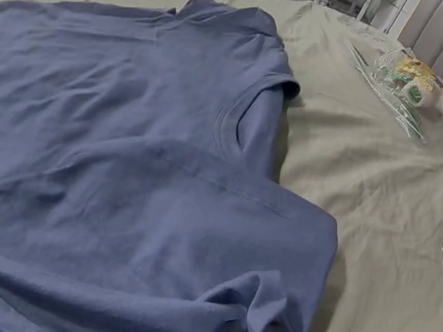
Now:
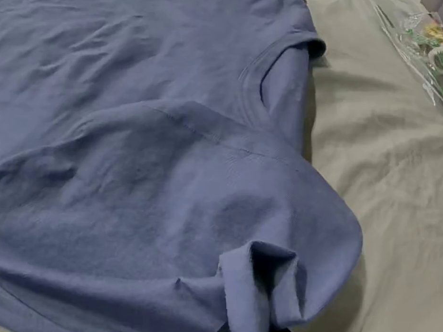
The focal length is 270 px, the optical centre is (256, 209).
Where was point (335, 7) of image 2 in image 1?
[312, 49]
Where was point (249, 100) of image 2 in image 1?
[226, 139]
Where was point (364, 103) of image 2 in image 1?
[337, 138]
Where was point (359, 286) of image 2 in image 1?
[336, 310]
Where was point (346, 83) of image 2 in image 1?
[320, 120]
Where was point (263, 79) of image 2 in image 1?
[240, 119]
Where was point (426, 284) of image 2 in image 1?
[405, 307]
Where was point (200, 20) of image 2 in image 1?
[184, 64]
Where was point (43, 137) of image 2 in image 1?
[35, 167]
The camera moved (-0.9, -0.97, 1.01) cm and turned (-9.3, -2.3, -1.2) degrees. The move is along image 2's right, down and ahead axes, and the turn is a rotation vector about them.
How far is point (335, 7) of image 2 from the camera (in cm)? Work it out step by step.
Same point in image 1: (312, 49)
Lens distortion: too large to triangulate
Estimated depth: about 35.3 cm
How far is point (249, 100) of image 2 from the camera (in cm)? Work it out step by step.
Same point in image 1: (226, 139)
Lens distortion: too large to triangulate
Estimated depth: about 19.5 cm
